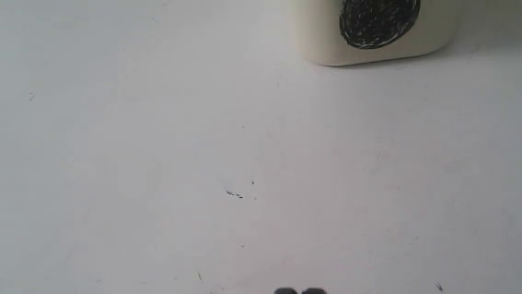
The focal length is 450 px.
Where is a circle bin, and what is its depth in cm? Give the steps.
Location: (372, 32)
Edges: (295, 32), (453, 32)
Apparent span = 453 - 295 = 158 px
True span ≈ 12.4 cm
Depth = focal length · true span / apparent span = 450 · 12.4 / 158 = 35.3 cm
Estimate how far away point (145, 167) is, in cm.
34.0
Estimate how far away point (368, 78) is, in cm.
38.0
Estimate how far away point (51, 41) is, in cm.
45.0
